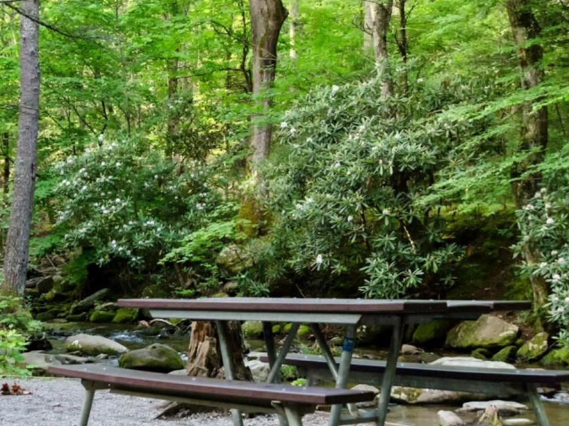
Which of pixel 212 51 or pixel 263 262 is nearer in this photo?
pixel 263 262

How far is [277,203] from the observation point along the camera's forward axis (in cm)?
1457

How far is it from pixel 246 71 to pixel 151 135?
3.14 metres

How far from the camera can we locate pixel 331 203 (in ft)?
44.1

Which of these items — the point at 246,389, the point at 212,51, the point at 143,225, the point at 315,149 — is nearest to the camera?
the point at 246,389

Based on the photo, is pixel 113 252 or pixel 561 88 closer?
pixel 561 88

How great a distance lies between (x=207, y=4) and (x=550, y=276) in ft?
43.1

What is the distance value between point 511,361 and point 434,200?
2.73 meters

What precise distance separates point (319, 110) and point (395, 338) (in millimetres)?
11353

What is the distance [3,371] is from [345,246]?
6929 mm

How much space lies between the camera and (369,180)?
13.5m

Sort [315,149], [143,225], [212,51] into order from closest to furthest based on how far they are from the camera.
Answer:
[315,149] → [143,225] → [212,51]

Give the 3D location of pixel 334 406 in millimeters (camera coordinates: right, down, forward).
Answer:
(203, 788, 3310)

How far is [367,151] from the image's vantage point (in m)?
13.4

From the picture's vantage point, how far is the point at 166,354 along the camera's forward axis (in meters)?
8.33

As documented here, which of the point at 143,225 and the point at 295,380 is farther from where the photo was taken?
the point at 143,225

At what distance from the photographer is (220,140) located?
67.5 feet

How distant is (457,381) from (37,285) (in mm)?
18690

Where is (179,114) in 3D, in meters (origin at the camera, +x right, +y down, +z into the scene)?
(-2.72, -2.55, 20.95)

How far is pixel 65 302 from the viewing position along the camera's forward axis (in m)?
19.8

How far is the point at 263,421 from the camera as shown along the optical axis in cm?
631

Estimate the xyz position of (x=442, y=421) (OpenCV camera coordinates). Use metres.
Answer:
(1.40, 1.86, 7.30)

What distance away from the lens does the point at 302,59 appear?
1785cm
